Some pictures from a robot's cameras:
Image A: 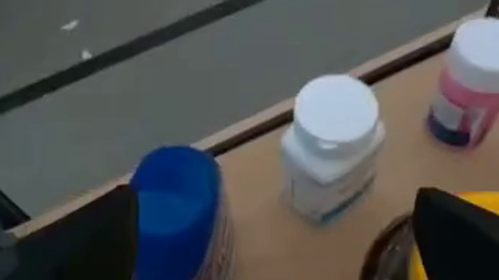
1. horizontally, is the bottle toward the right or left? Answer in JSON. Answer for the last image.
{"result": "right"}
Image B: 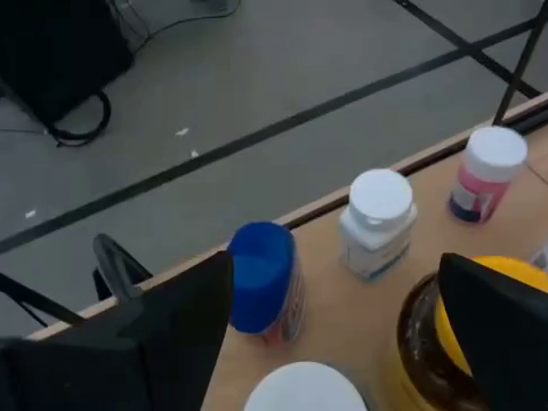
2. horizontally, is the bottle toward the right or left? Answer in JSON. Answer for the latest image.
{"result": "right"}
